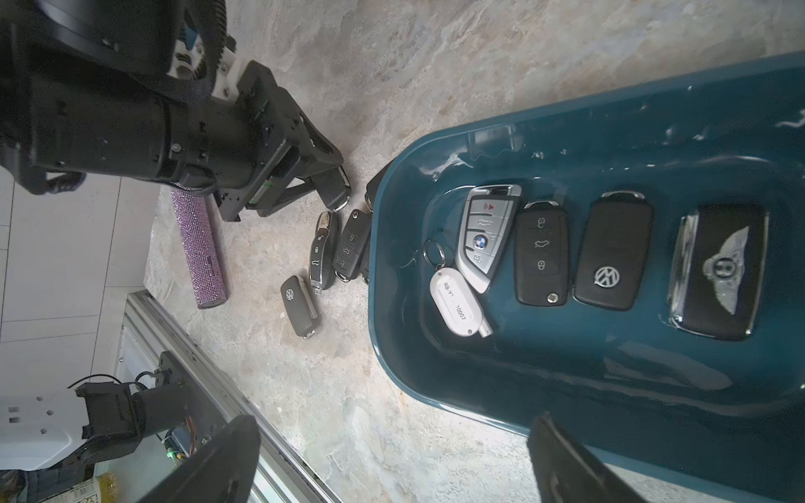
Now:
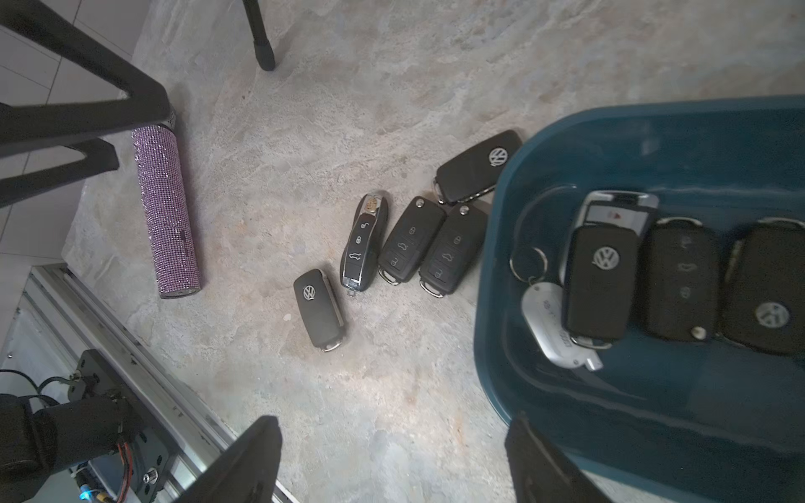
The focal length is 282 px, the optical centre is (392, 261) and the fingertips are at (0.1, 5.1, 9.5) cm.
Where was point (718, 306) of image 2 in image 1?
[569, 273]
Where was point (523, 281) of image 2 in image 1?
[433, 269]
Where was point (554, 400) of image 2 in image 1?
[458, 363]
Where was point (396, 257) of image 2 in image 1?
[343, 260]
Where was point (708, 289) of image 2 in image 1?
[559, 260]
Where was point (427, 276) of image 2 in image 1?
[365, 273]
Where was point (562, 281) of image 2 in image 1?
[457, 265]
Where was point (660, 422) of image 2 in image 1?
[537, 375]
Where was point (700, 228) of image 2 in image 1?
[556, 207]
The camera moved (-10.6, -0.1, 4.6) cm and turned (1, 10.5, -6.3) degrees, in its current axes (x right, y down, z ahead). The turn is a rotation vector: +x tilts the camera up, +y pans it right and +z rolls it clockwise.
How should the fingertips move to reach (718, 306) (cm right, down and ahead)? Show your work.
Same point in image 1: (569, 273)
Lens distortion: small
Corrected for the turn = (569, 273) rotated by (-1, -10.5, 6.3) degrees = (502, 292)
Parallax in x = 502 − 718 = -216 px
Pixels from centre = 502 − 392 = 110 px
Depth = (focal length × move right − pixels from centre × move ahead) / parallax = (282 × (-10.6) − 110 × 4.6) / (-216) = (-2989.2 − 506) / (-216) = -3495.2 / (-216) = 16.2 cm
Right of the camera ≈ 18.8 cm
Down from the camera ≈ 2.3 cm
From the fingertips = (right, down, depth) − fingertips = (18.8, 2.3, 16.2) − (0.1, 5.1, 9.5) = (18.7, -2.8, 6.7) cm
Between the fingers? no
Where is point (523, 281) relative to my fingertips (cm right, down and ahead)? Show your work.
Same point in image 1: (433, 269)
Lens distortion: small
Corrected for the turn = (433, 269) rotated by (-1, -10.5, 6.3) degrees = (380, 275)
Parallax in x = 380 − 523 = -143 px
Pixels from centre = 380 − 392 = -12 px
Depth = (focal length × move right − pixels from centre × move ahead) / parallax = (282 × (-10.6) − (-12) × 4.6) / (-143) = (-2989.2 − (-55.2)) / (-143) = -2934 / (-143) = 20.5 cm
Right of the camera = (x − centre x) × depth / focal length = (523 − 392) × 20.5 / 282 = 9.5 cm
Down from the camera = (y − centre y) × depth / focal length = (281 − 261) × 20.5 / 282 = 1.5 cm
From the fingertips = (right, down, depth) − fingertips = (9.5, 1.5, 20.5) − (0.1, 5.1, 9.5) = (9.4, -3.6, 11.0) cm
Between the fingers? no
